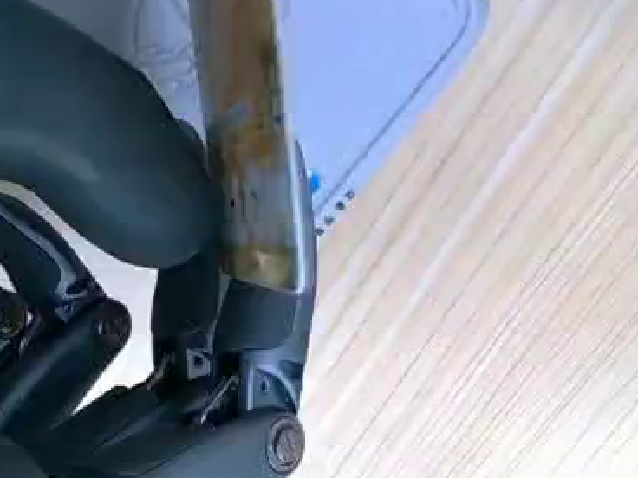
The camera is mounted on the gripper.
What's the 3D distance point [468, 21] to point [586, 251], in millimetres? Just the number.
99

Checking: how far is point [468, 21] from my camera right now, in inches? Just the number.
6.5

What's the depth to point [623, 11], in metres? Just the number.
0.208

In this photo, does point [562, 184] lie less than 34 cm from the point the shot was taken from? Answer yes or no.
Yes

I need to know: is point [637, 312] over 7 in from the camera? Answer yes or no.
Yes

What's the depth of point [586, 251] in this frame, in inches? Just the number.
9.3

